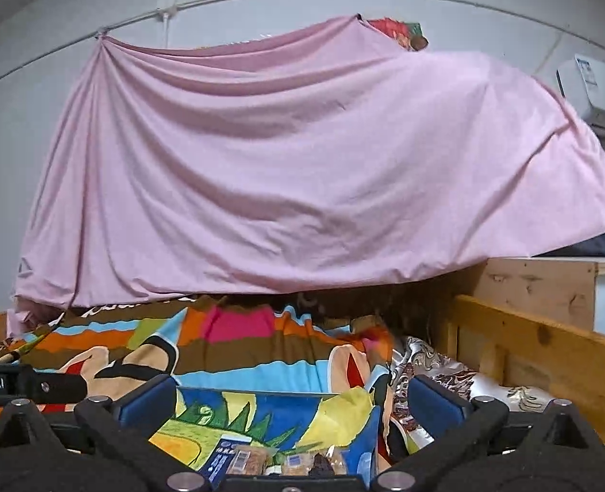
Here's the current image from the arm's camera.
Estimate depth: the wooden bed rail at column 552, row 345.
32.1 cm
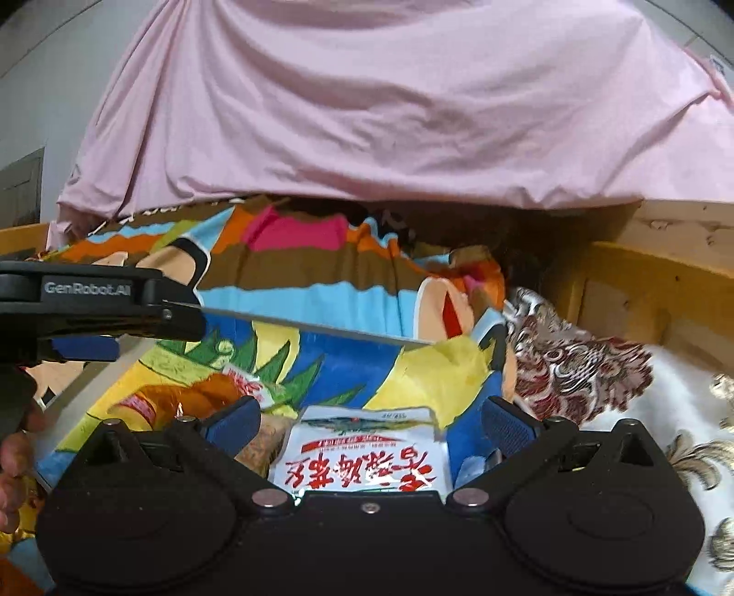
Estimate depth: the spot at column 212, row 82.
56.7 cm
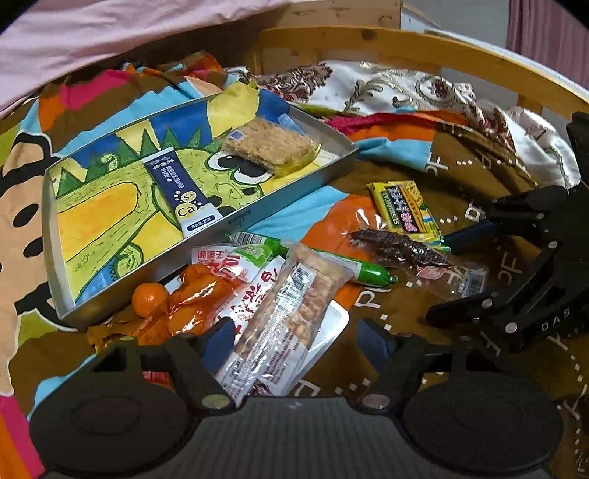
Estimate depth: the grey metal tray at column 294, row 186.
25.9 cm
